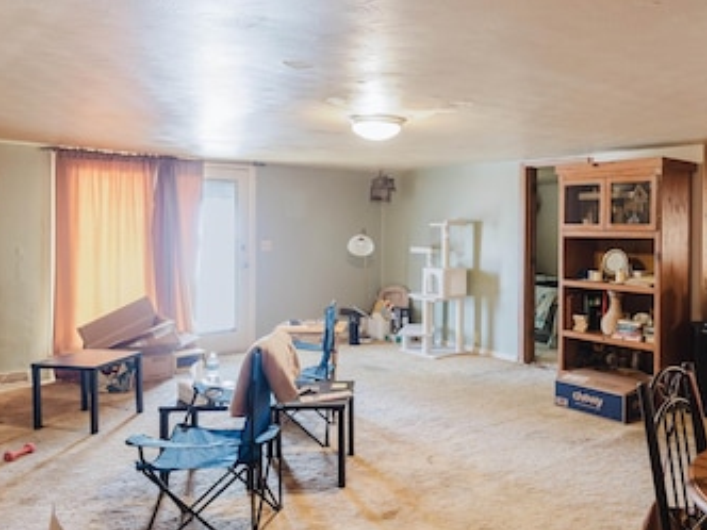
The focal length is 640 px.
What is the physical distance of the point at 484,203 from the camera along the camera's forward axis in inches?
271

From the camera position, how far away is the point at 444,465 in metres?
3.82

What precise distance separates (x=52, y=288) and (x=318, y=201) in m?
2.93

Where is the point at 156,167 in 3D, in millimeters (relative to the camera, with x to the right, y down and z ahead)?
(-1844, -953, 6524)

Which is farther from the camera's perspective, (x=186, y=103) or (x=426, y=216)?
(x=426, y=216)

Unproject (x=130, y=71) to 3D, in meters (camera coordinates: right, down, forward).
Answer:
(-0.99, -0.89, 3.11)

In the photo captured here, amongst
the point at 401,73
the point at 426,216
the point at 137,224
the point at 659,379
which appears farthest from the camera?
the point at 426,216

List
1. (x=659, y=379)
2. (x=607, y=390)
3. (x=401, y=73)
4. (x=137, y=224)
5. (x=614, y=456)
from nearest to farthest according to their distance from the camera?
(x=659, y=379), (x=401, y=73), (x=614, y=456), (x=607, y=390), (x=137, y=224)

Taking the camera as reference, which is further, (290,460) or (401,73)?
(290,460)

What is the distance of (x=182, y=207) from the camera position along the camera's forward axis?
6.70m

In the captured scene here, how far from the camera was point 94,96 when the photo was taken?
12.2 ft

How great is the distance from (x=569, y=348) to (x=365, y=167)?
11.1 feet

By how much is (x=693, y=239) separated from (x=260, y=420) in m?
3.81

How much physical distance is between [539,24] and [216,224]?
557 cm

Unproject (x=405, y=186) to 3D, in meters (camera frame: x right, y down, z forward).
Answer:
(0.69, -1.00, 8.04)

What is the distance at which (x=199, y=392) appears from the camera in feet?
13.4

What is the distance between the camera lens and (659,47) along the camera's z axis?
2357 millimetres

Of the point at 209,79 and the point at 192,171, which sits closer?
the point at 209,79

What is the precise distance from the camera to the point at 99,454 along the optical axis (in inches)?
167

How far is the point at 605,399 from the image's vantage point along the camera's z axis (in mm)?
4598

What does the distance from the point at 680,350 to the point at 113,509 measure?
4039mm

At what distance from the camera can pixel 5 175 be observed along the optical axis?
5.95m

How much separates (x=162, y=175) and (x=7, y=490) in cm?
349
